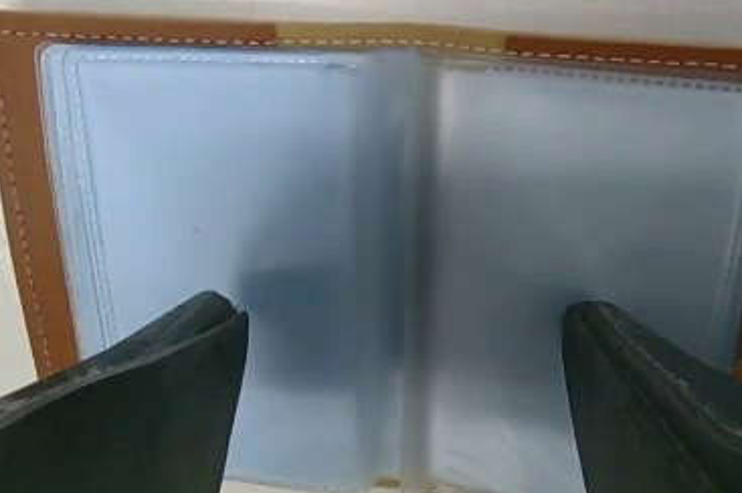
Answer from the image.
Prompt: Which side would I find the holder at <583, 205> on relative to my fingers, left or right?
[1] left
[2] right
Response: [2]

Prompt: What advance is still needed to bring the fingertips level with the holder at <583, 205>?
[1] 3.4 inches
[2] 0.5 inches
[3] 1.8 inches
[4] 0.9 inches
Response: [2]

